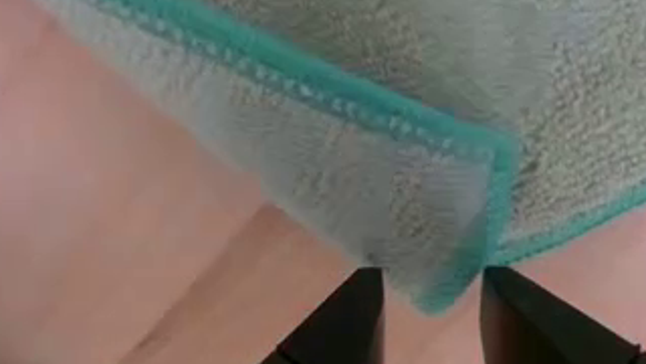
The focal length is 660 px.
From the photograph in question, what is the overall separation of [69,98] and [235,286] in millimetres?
45

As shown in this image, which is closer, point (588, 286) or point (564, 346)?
point (564, 346)

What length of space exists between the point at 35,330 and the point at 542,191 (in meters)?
0.101

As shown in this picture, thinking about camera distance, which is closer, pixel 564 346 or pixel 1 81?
pixel 564 346

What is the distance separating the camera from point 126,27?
0.104 meters

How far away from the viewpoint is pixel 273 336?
0.129 meters

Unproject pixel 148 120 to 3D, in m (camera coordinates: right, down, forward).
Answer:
(-0.030, -0.010, 0.114)

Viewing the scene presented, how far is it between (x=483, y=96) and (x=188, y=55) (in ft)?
0.163

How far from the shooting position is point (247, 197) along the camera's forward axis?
4.73 inches

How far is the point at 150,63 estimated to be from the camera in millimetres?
107

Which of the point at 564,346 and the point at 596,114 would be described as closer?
the point at 564,346

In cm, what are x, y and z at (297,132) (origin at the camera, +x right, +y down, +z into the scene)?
(-0.4, -0.8, 11.2)

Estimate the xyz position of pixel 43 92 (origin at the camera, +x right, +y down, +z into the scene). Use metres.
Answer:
(-0.046, -0.015, 0.111)

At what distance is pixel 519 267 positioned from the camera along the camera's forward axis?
12.7 cm

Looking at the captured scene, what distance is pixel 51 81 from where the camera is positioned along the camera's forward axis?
4.36 inches

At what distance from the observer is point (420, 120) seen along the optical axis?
11.0cm

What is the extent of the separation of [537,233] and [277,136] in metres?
0.052

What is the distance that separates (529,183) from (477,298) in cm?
2.6

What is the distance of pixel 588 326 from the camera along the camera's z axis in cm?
7.8

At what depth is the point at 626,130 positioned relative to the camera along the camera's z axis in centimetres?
11.5
